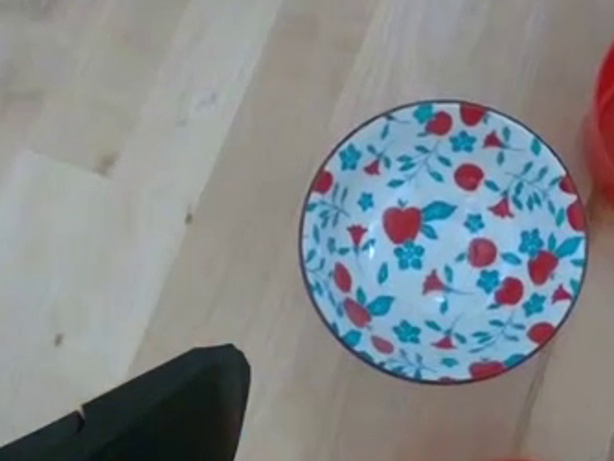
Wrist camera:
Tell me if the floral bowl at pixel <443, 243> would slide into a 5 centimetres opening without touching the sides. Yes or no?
No.
